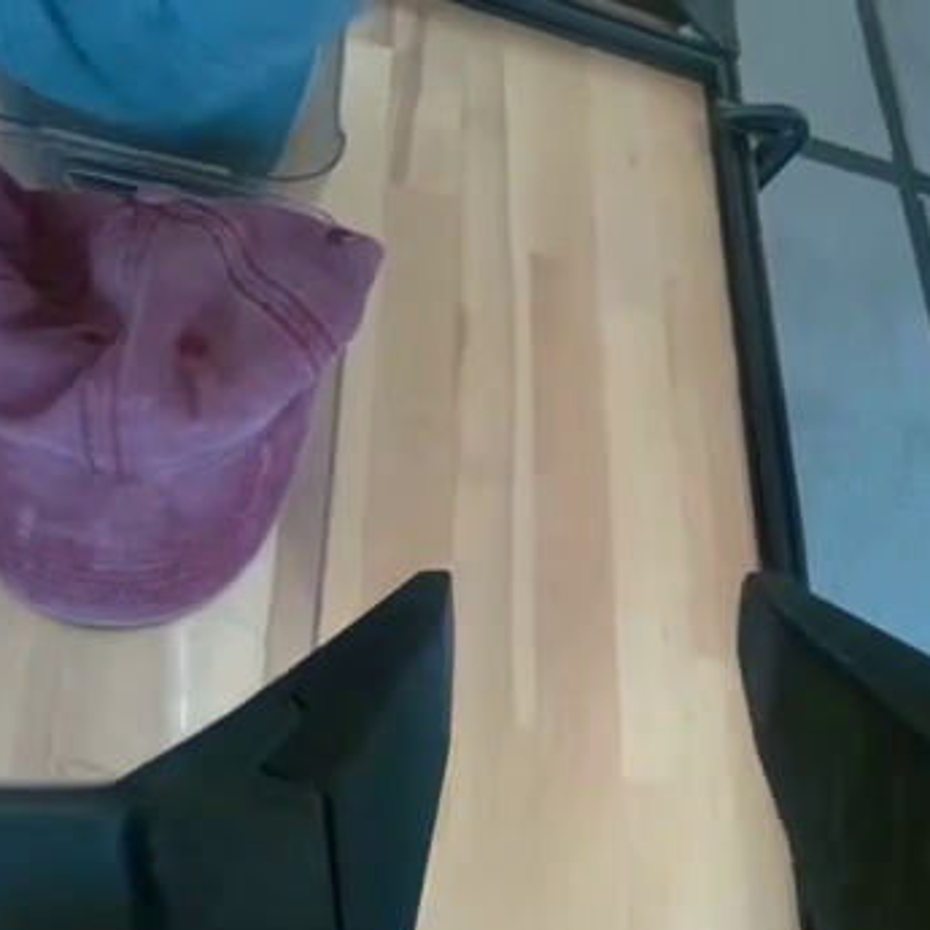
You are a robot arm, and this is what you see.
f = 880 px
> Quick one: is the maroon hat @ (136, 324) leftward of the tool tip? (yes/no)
Yes.
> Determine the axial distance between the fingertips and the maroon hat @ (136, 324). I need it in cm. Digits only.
19.2
